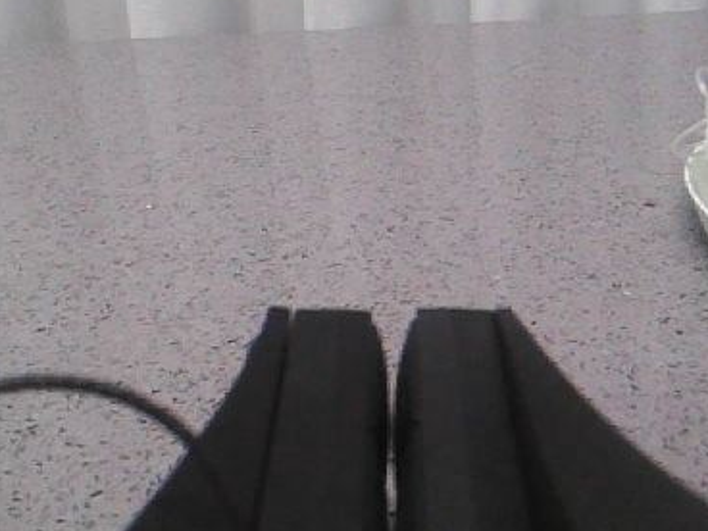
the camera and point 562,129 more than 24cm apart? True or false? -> True.
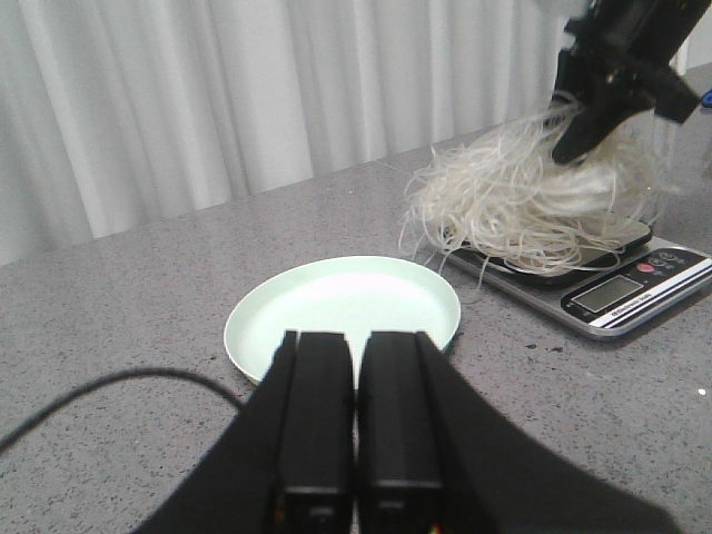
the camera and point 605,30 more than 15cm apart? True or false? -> True.
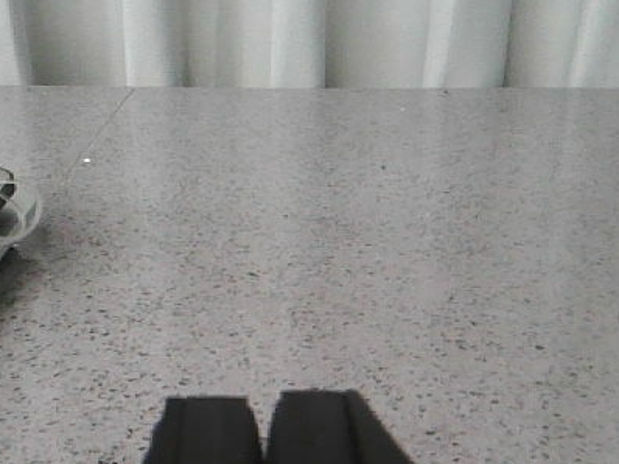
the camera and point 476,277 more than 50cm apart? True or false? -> False.
